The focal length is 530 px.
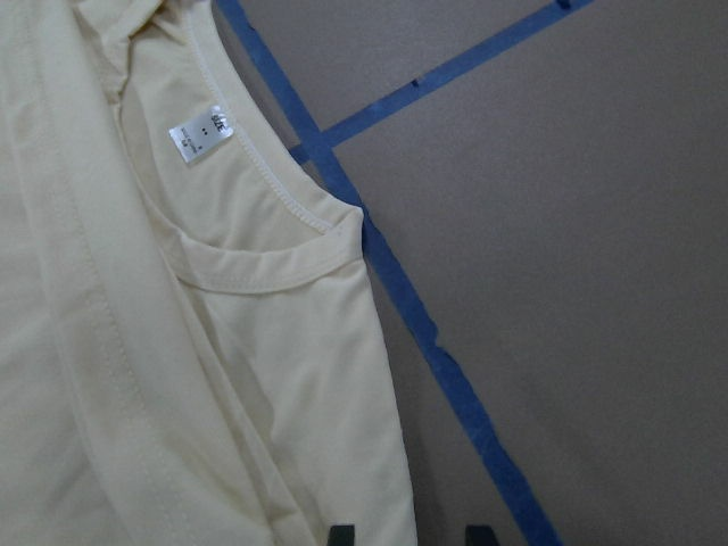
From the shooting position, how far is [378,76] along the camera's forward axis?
239mm

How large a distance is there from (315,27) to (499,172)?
11.9 cm

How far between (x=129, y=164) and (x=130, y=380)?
99 mm

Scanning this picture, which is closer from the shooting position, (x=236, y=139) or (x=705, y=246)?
(x=705, y=246)

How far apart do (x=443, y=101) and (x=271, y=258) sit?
0.100m

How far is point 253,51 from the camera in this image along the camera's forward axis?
0.258 meters

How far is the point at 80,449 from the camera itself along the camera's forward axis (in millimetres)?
197

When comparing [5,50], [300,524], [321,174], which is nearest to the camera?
[300,524]

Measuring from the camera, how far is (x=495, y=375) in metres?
0.186

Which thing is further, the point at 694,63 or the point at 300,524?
the point at 694,63

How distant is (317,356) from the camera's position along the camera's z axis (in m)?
0.195

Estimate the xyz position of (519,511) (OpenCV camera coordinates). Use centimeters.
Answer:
(5.0, 7.8, 17.1)

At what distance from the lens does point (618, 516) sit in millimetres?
166

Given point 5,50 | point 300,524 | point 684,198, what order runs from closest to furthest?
point 300,524, point 684,198, point 5,50

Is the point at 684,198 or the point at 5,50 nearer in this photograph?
the point at 684,198

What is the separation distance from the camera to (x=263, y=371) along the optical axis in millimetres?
198

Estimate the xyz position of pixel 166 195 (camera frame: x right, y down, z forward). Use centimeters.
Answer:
(-8.8, -3.4, 23.3)

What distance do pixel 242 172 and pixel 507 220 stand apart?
0.115 meters

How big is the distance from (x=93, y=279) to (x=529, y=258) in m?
0.173

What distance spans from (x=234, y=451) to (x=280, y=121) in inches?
5.64

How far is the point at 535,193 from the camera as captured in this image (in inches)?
8.13

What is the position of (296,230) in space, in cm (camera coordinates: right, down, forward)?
(-2.9, -1.7, 21.7)

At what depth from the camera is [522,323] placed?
0.626 feet
